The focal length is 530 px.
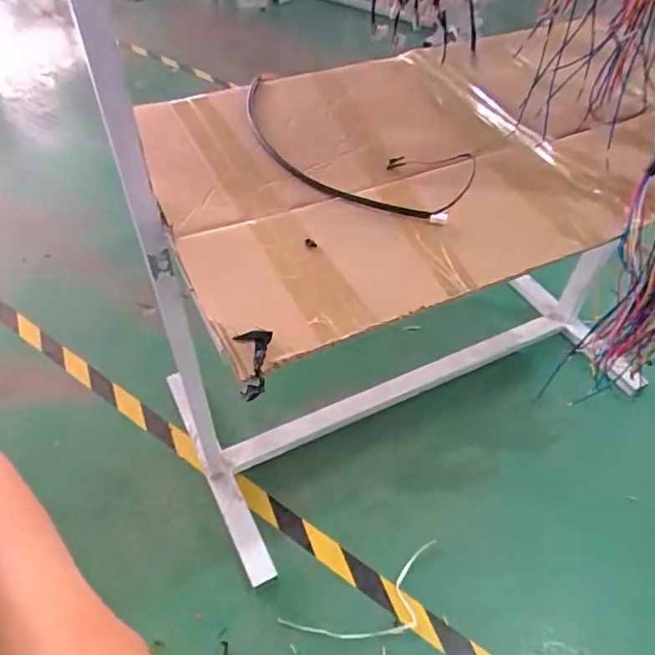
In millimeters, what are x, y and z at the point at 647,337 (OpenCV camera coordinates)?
(446, 13, 745)

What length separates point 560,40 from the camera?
2.004ft

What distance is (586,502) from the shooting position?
3.350ft

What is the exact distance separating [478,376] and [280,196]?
0.73 m

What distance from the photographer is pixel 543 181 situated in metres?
0.65

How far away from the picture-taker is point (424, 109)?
79.0 cm

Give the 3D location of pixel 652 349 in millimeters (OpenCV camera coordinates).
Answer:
(544, 37, 892)

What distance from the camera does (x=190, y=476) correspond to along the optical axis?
103.0 cm

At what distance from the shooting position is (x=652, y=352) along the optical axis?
900 mm

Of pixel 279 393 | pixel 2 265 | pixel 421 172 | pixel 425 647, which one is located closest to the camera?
pixel 421 172

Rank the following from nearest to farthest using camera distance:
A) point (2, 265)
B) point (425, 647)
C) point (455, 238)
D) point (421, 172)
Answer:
point (455, 238), point (421, 172), point (425, 647), point (2, 265)

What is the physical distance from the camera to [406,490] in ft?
3.37

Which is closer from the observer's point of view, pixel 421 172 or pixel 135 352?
pixel 421 172

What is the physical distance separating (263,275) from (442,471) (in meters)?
0.67

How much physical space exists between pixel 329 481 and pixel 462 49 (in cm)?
77.4

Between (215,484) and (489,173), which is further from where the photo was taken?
(215,484)

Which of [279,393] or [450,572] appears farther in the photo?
[279,393]

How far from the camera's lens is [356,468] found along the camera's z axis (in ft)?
3.45

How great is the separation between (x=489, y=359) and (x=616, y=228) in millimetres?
650

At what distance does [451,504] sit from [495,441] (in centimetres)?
16.9

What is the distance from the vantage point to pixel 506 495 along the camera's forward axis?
3.411 feet

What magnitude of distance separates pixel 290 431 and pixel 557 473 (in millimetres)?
536

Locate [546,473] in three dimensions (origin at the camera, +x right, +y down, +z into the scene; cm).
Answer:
(43.5, 28.9, 105.9)
